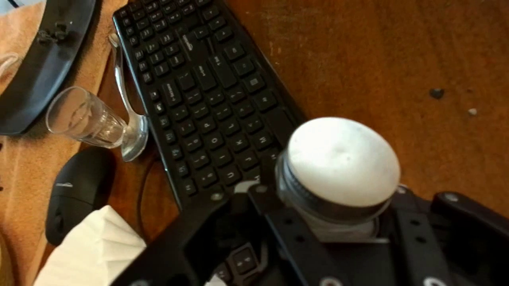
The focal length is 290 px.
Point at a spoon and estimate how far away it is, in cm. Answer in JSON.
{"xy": [135, 138], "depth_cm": 30.9}
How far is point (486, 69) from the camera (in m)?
0.232
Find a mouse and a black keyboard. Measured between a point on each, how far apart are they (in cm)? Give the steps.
Mouse: pixel (84, 181), depth ~ 28.6 cm
Black keyboard: pixel (225, 115), depth ~ 27.2 cm
Gap across the image ~ 15.3 cm
Depth gap = 28.6 - 27.2 = 1.4 cm
Straight-line distance = sqrt(gap across the image**2 + depth gap**2) = sqrt(15.3**2 + 1.4**2) = 15.4 cm
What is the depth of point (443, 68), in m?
0.244
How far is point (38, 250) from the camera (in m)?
0.306
